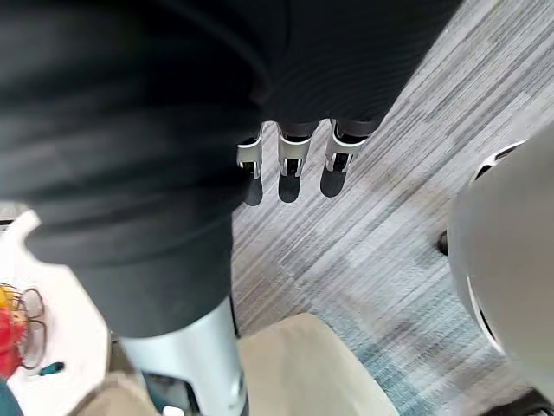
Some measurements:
Question: Estimate how far from the lens the surface at x=477, y=81 is. [inches]
Answer: ~20.0 in.

Question: What's the depth to the surface at x=408, y=211? [inches]
Answer: ~21.6 in.

Question: How far is the surface at x=479, y=351 from me, looking through this camera? [inches]
Answer: ~18.7 in.

Question: Distance of the surface at x=387, y=153 from the lens? [inches]
Answer: ~22.6 in.

Question: How far are the surface at x=479, y=351 and the surface at x=501, y=100 from each other? [inches]
Answer: ~18.5 in.

Question: need distance the surface at x=387, y=153 to the surface at x=408, y=211
[inches]
Answer: ~5.2 in.

